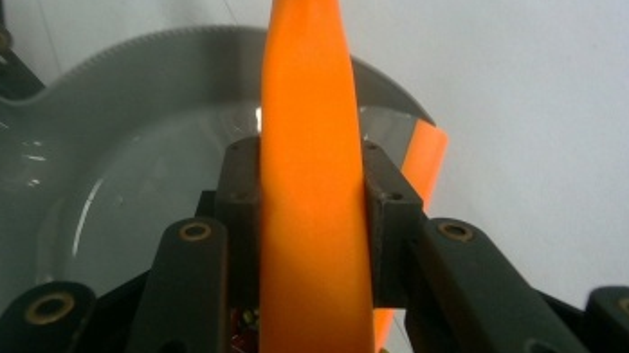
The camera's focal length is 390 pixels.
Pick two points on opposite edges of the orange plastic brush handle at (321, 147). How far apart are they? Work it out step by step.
Physical size ≈ 2.2 cm
Endpoints: (262, 147), (359, 147)
Size in the image = 359 - 262 = 97 px
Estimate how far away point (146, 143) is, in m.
0.178
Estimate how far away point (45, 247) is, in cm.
15.2
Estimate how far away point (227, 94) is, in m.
0.175
